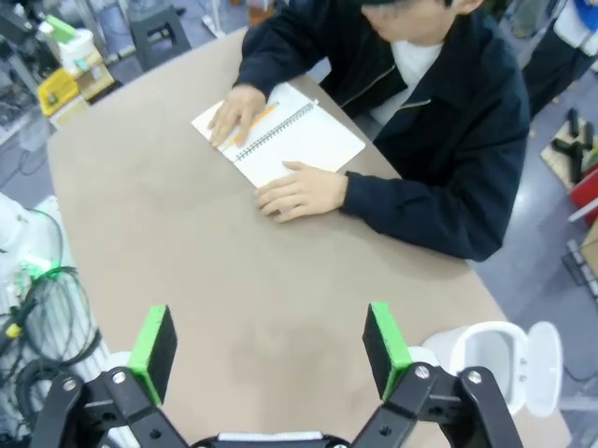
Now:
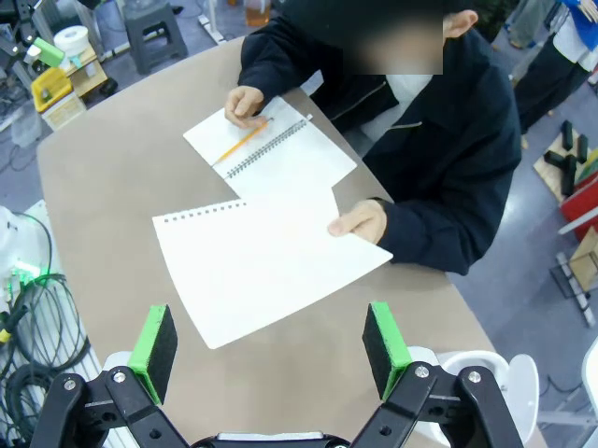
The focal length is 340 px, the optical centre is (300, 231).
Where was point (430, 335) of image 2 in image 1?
[445, 312]
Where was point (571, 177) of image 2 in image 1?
[578, 164]
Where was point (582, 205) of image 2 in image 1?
[591, 191]
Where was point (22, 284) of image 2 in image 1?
[33, 278]
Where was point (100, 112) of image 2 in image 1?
[106, 106]
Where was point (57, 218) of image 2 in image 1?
[67, 209]
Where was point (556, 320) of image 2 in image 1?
[570, 308]
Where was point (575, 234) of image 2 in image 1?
[585, 221]
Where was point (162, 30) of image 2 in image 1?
[166, 31]
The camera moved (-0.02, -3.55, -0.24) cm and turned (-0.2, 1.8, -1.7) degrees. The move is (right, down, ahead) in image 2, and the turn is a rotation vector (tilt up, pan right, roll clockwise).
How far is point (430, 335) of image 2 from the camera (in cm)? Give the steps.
Same point in image 1: (445, 312)
Lens distortion: too large to triangulate
Depth by eye ~ 52.1 cm
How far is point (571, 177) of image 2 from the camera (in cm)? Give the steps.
Same point in image 1: (578, 164)
Lens distortion: too large to triangulate
Depth by eye ~ 163.9 cm
